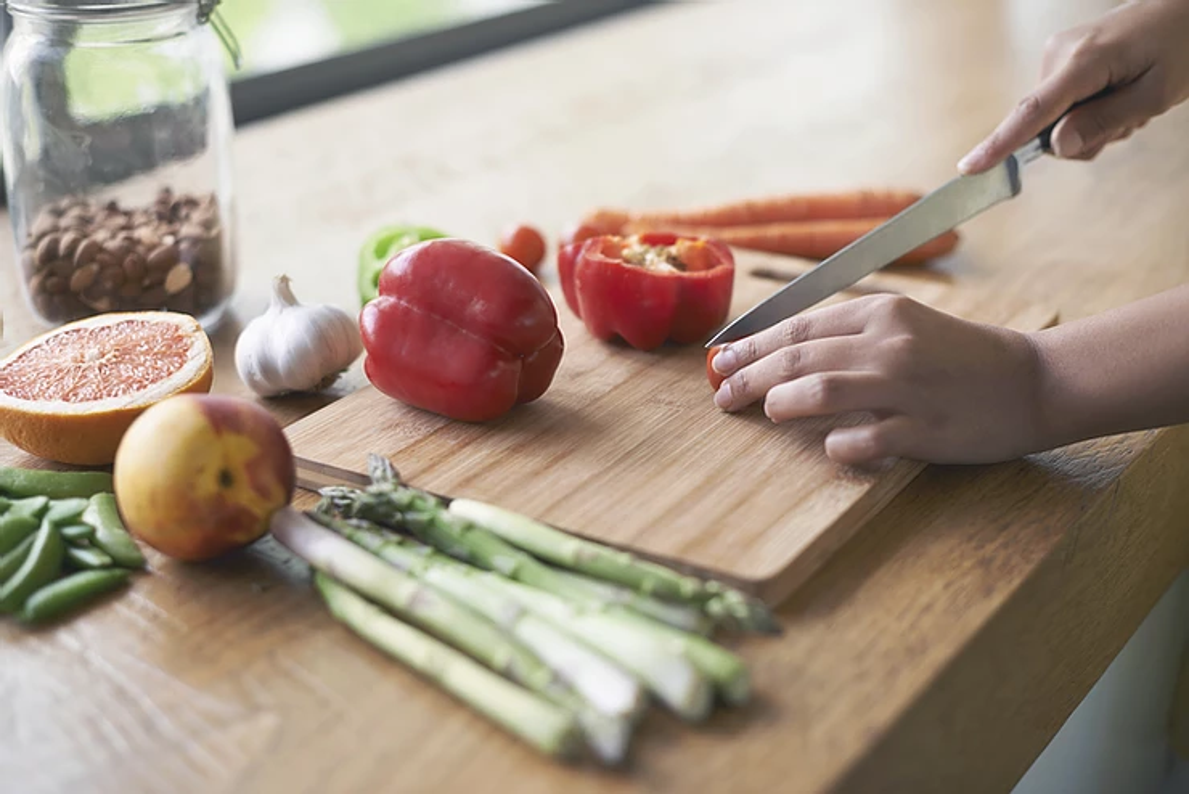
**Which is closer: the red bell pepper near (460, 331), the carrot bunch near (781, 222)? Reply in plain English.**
Between the red bell pepper near (460, 331) and the carrot bunch near (781, 222), the one that comes first in depth is the red bell pepper.

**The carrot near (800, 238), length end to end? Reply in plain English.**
The overall length of the carrot near (800, 238) works out to 18.9 centimetres.

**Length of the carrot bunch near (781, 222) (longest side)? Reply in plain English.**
The object referred to as the carrot bunch near (781, 222) is roughly 21.7 centimetres long.

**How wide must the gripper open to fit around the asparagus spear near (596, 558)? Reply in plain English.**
To fit around the asparagus spear near (596, 558), the fingers should spread 1.2 centimetres.

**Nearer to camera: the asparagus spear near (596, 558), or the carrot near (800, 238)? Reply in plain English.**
Between the asparagus spear near (596, 558) and the carrot near (800, 238), the one more in the foreground is the asparagus spear.

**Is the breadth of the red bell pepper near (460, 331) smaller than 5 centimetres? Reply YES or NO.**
NO

